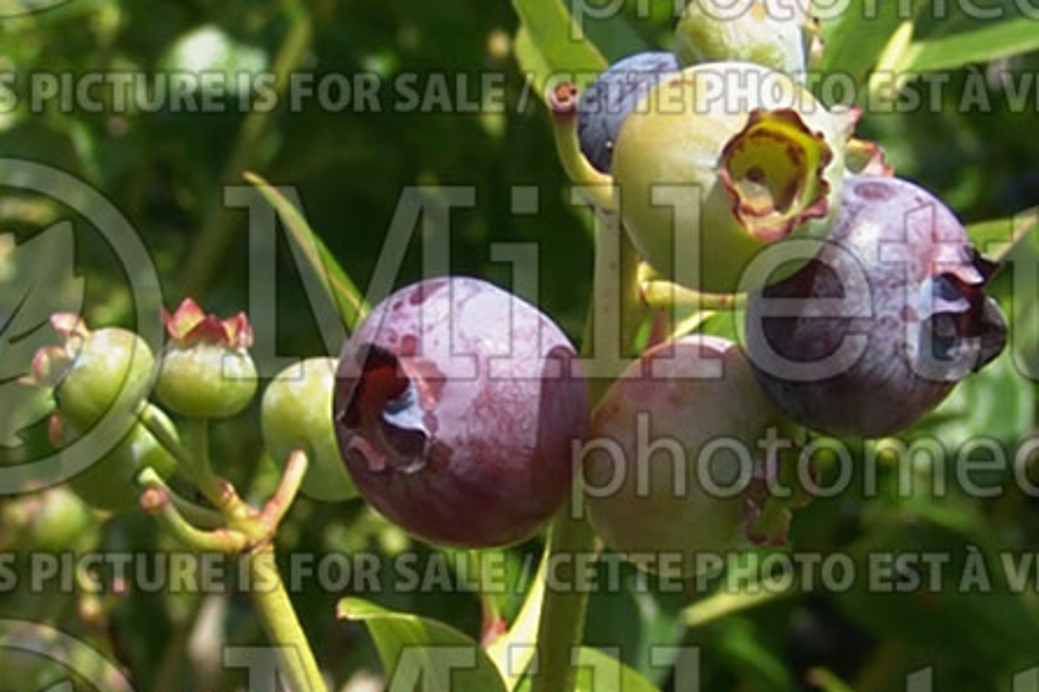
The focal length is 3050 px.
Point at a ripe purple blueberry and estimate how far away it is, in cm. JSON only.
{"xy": [460, 413], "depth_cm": 15.3}
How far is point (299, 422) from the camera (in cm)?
18.6
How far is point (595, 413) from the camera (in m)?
0.156
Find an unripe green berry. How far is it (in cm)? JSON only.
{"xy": [725, 171], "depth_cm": 15.1}
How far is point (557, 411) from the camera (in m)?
0.155
